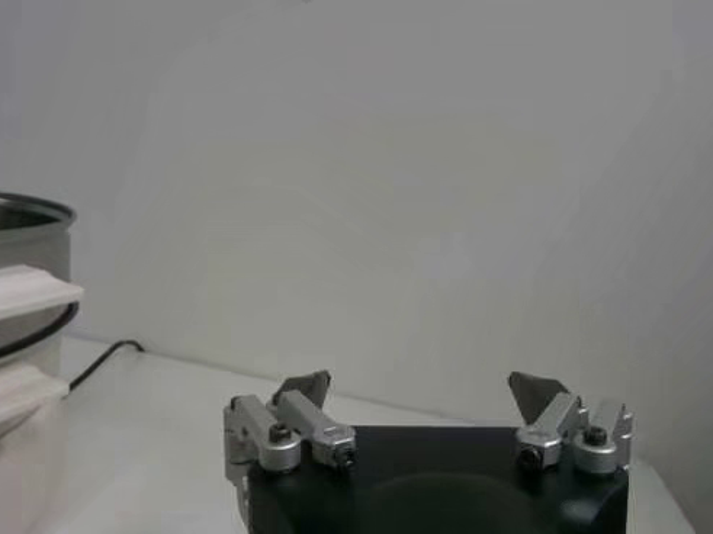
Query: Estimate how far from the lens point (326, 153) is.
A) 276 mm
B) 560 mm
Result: B)
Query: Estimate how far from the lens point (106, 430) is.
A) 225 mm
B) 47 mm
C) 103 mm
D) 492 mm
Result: D)
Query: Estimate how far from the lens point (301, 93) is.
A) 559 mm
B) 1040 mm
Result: A)
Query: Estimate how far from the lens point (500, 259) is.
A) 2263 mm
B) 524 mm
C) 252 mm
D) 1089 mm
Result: B)
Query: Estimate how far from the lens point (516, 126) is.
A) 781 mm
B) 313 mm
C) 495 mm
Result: C)
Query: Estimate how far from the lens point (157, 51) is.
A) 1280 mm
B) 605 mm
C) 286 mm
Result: B)
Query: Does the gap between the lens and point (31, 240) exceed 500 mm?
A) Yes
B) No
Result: B)
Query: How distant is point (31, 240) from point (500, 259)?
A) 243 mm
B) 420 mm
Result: B)
